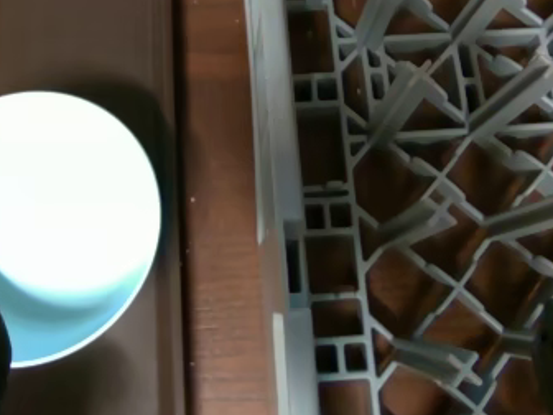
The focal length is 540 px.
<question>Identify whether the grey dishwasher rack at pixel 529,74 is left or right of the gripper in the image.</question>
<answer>Should be right.</answer>
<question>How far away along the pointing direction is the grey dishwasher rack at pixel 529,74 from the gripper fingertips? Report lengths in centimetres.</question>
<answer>Approx. 14.0 centimetres.</answer>
